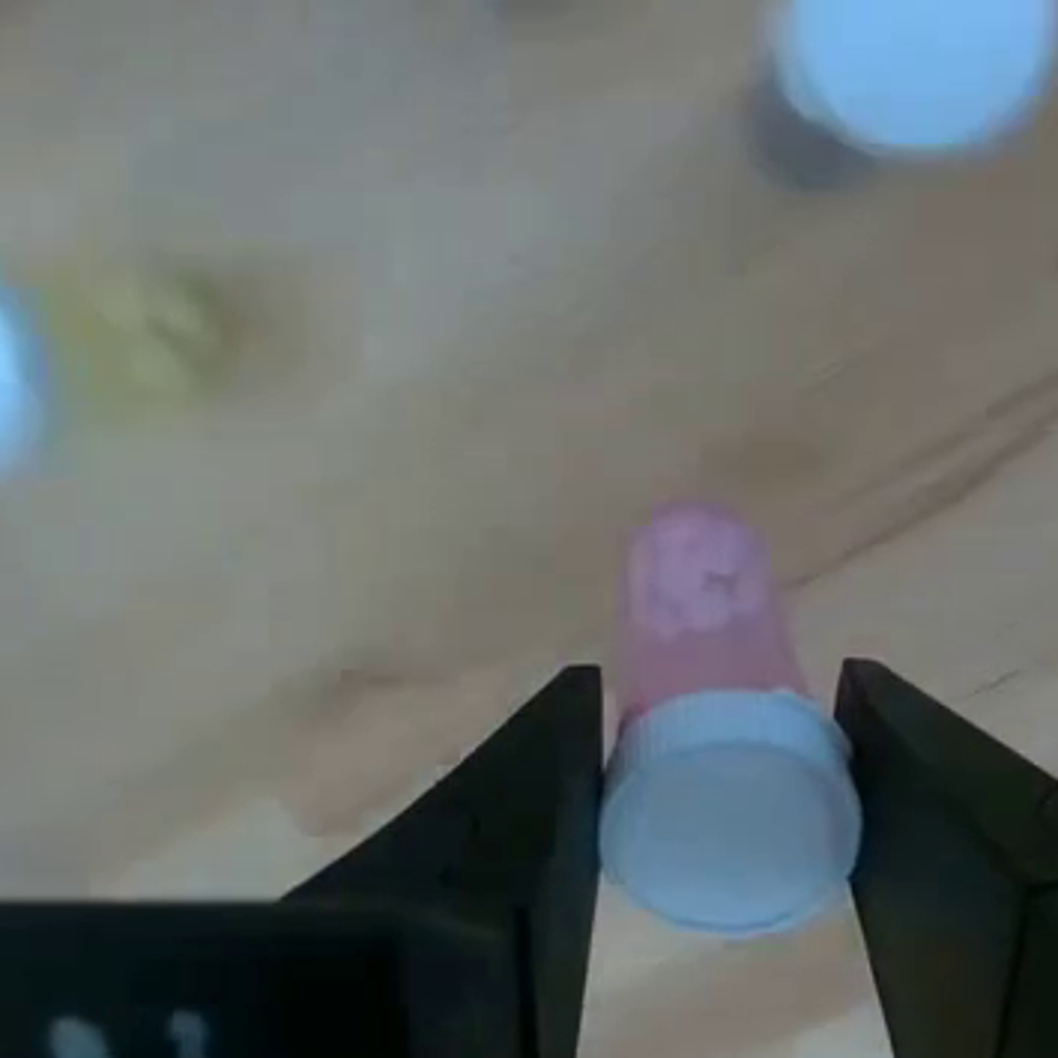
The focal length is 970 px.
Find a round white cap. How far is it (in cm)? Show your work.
Location: (733, 811)
Opposite edges: (605, 814), (859, 814)
Size in the image = 859 - 605 = 254 px
Real size ≈ 2.3 cm
Depth = focal length * real size / size in the image = 970 * 2.3 / 254 = 8.8 cm
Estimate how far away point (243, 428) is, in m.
0.21
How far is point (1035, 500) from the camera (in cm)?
21.7
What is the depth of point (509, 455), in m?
0.21
